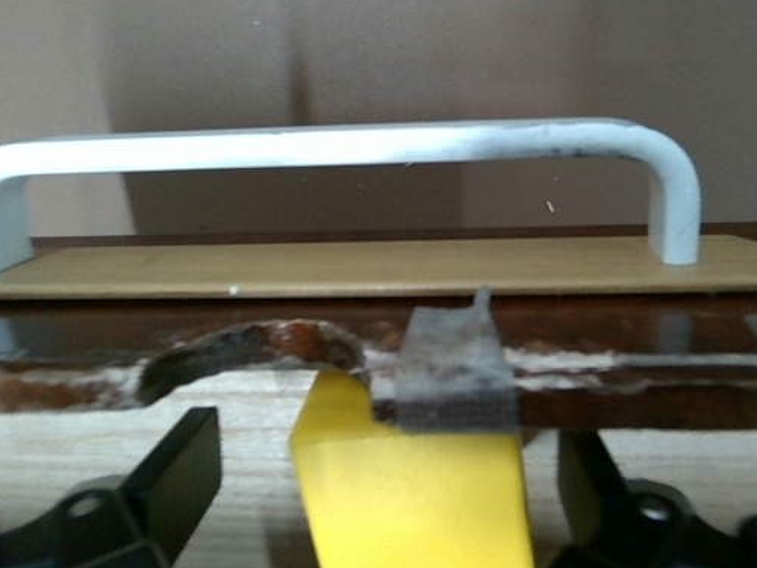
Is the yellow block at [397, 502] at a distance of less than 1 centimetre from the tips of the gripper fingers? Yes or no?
No

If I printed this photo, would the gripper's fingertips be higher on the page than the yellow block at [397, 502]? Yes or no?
Yes

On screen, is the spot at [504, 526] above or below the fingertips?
Below

